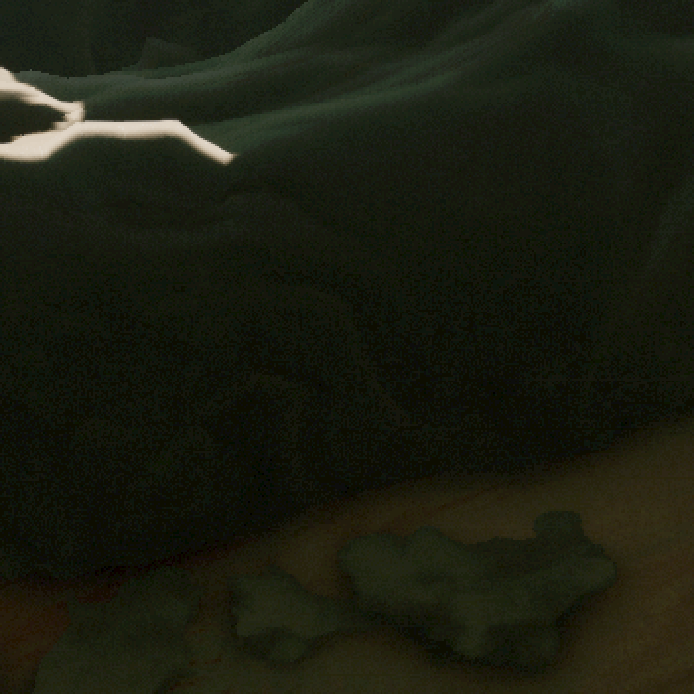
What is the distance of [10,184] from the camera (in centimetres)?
746

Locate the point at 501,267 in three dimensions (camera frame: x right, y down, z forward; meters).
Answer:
(1.99, -1.07, 8.69)

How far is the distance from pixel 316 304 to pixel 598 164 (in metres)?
4.15

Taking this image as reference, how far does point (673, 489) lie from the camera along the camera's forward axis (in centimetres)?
928

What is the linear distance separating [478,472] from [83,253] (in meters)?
7.06

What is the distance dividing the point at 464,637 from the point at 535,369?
3.63 metres

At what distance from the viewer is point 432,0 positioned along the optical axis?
39.4 ft

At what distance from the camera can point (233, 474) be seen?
1095cm

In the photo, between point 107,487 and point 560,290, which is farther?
point 107,487

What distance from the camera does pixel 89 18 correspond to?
22928 millimetres

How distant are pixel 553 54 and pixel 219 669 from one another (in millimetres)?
9842

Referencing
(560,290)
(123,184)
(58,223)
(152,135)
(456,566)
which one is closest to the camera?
(152,135)

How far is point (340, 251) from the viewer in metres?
8.86

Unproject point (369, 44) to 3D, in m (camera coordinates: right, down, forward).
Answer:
(0.36, -5.66, 11.82)

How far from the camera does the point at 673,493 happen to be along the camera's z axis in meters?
9.25

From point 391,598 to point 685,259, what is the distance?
638 cm

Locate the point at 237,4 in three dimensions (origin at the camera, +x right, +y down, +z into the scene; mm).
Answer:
(-4539, -13904, 24937)

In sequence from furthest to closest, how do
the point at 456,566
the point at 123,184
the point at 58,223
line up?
the point at 456,566, the point at 58,223, the point at 123,184

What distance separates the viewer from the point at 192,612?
33.5 feet

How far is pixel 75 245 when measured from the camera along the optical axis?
8210mm

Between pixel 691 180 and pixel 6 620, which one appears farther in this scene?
pixel 6 620

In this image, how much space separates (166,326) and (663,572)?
23.9ft

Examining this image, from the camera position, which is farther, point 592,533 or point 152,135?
point 592,533
